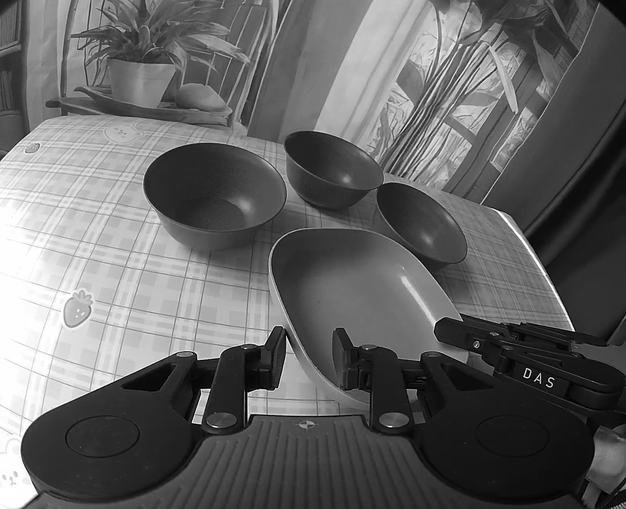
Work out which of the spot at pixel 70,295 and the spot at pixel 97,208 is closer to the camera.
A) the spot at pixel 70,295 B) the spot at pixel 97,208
A)
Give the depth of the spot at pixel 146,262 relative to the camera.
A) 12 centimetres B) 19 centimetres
B)
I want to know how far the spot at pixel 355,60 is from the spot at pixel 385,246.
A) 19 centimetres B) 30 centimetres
B)
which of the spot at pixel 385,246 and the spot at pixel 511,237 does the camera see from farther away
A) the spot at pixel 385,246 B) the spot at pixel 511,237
B)
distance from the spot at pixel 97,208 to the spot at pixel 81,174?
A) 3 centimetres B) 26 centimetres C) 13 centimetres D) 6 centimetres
D)
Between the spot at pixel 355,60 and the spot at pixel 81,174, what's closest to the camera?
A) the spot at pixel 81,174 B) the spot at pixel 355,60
A)
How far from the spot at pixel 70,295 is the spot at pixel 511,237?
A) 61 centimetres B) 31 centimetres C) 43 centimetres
A)
